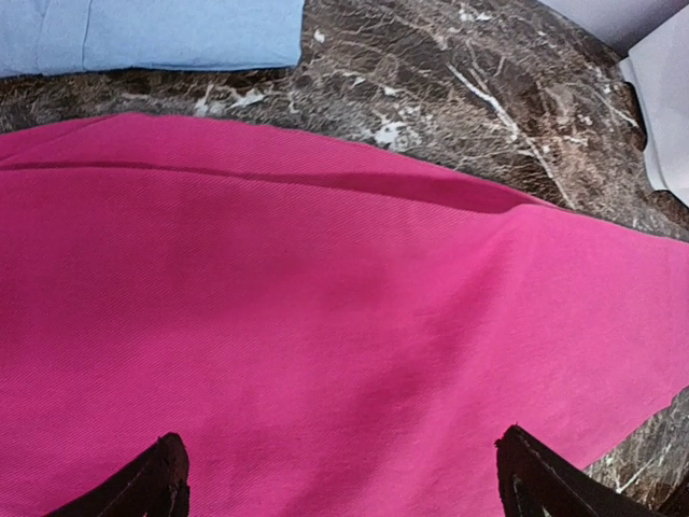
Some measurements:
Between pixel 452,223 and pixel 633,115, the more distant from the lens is pixel 633,115.
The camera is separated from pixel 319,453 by 7 inches.
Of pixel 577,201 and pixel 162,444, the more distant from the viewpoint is pixel 577,201.
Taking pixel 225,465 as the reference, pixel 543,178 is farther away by 4 inches.
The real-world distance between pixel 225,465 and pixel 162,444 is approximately 4 inches.
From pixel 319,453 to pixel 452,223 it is 6 inches.
